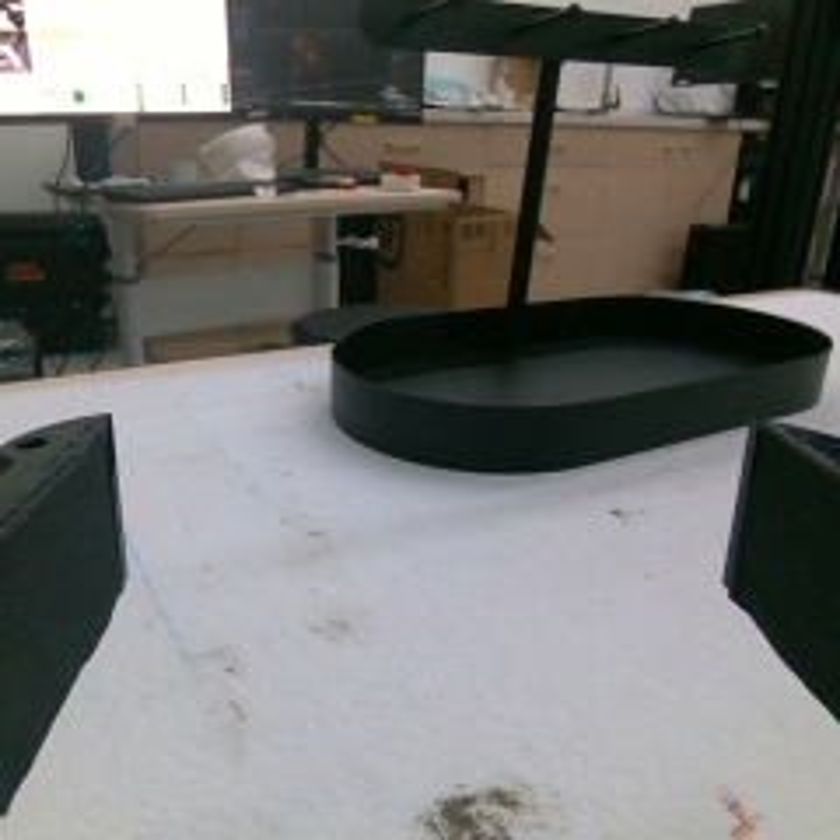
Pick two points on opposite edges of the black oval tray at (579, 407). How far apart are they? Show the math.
Physical span ≈ 27.8 cm
Opposite edges: (334, 407), (829, 359)
Span in pixels = √((829 − 334)² + (407 − 359)²) = 497 px
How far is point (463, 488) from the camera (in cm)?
33.9
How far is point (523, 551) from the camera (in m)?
0.29
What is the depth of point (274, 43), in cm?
178.5
